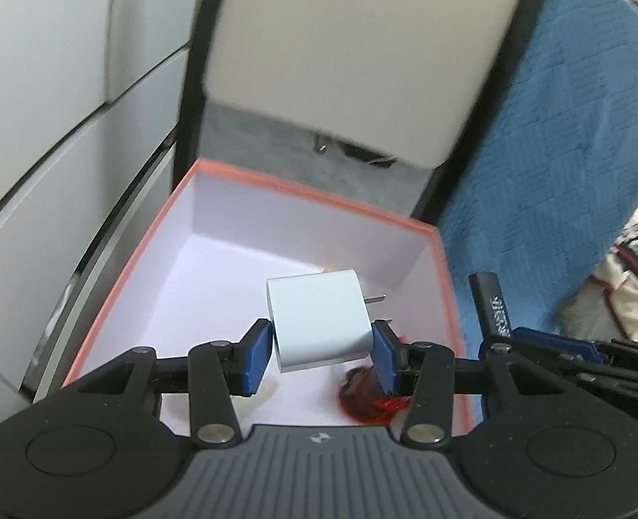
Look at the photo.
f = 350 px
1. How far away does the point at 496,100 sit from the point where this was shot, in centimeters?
33.9 cm
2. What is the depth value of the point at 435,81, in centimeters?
33.9 cm
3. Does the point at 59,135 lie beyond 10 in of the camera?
yes
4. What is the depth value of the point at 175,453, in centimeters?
5.4 cm
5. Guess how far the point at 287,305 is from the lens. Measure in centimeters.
15.5 cm
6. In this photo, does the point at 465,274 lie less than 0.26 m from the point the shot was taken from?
no
